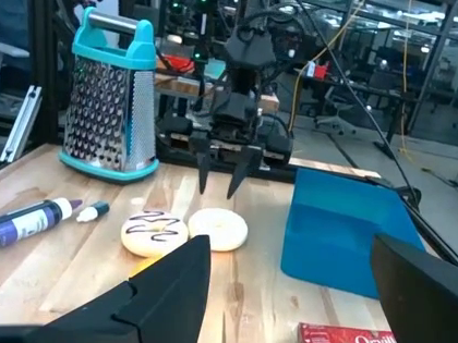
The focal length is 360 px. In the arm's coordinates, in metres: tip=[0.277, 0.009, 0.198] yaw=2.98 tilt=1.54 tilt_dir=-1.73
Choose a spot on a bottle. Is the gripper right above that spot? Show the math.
Bottle: pixel (3, 229)
Spot straight below the gripper: below the picture
Offset right in the picture ≈ -0.270 m
Offset up in the picture ≈ 0.241 m
Picture right, in the arm's axes = (cos(yaw), sin(yaw)) = (cos(2.98), sin(2.98)) = (-0.987, 0.161)
Picture up, in the arm's axes = (-sin(yaw), cos(yaw)) = (-0.161, -0.987)
Move = offset right × picture right + offset up × picture up = -0.270 × (-0.987, 0.161) + 0.241 × (-0.161, -0.987) = (0.228, -0.281) m
Goal = tip + move = (0.277, 0.009) + (0.228, -0.281) = (0.505, -0.272) m
Length of the move = √(0.228² + (-0.281)²) = 0.362 m
Lined up (within 0.02 m)? 0.362 ≥ 0.02, so no
